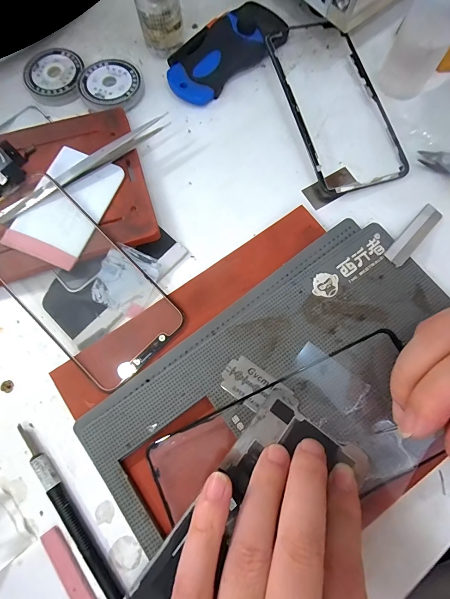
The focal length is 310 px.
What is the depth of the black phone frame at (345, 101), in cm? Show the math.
Endpoints: (296, 24), (369, 187)
Real size ≈ 13.2 cm
Size in the image = √((369 − 296)² + (187 − 24)²) = 179 px
Distance from the camera = focal length × real size ÷ size in the image = 310 × 13.2 ÷ 179 = 22.9 cm
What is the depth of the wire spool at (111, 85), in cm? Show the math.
Endpoints: (77, 85), (144, 85)
Real size ≈ 5.1 cm
Size in the image = 144 − 77 = 67 px
Distance from the camera = focal length × real size ÷ size in the image = 310 × 5.1 ÷ 67 = 23.6 cm
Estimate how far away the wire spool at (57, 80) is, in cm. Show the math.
Endpoints: (23, 70), (83, 70)
Real size ≈ 4.6 cm
Size in the image = 83 − 23 = 60 px
Distance from the camera = focal length × real size ÷ size in the image = 310 × 4.6 ÷ 60 = 23.8 cm
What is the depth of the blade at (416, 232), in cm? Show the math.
Endpoints: (435, 208), (390, 262)
Real size ≈ 4.7 cm
Size in the image = √((435 − 390)² + (262 − 208)²) = 70 px
Distance from the camera = focal length × real size ÷ size in the image = 310 × 4.7 ÷ 70 = 20.8 cm
